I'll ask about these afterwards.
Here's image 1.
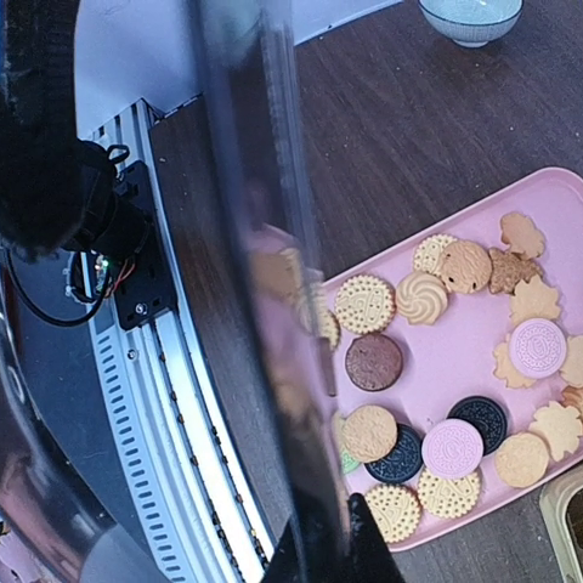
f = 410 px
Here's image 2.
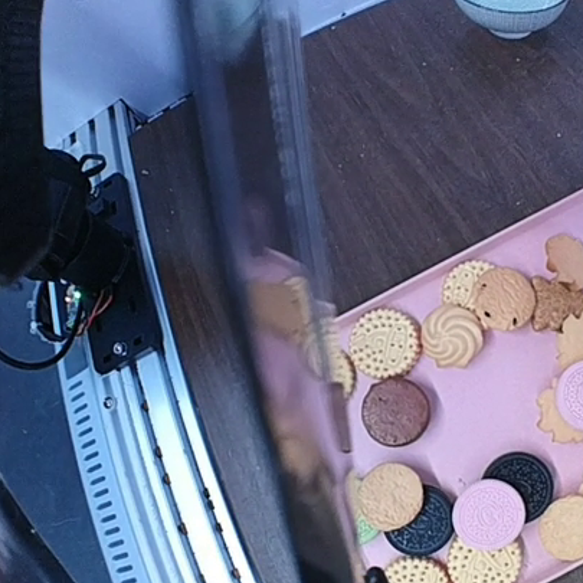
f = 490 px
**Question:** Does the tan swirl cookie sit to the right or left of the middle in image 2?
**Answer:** right

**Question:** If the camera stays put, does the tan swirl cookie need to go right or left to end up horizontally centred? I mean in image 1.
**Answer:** left

